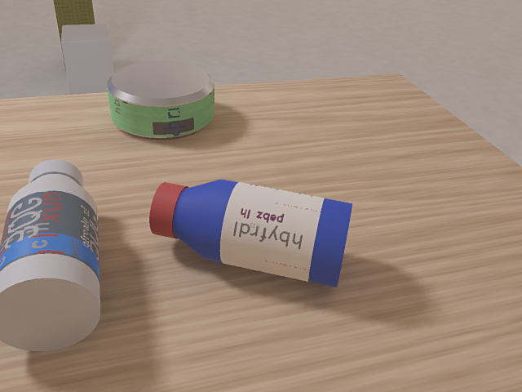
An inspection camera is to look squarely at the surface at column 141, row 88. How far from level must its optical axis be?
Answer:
90 deg
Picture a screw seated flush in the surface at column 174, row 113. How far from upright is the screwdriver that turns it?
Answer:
90 deg
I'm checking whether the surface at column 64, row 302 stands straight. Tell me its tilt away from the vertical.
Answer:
0 deg
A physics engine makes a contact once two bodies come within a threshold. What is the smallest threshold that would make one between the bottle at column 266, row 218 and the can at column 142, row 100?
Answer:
10.1 centimeters
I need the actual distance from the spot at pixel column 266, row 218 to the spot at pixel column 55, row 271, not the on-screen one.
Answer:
10.0 centimeters
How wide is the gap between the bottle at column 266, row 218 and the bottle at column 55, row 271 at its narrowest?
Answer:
2.7 centimeters
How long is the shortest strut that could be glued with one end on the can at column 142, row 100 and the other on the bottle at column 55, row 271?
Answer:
9.0 centimeters
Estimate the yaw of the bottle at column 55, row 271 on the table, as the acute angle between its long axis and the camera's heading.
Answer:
18 deg
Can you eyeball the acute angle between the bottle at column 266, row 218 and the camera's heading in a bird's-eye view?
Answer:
78 deg
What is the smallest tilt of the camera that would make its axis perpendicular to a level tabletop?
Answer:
55 deg
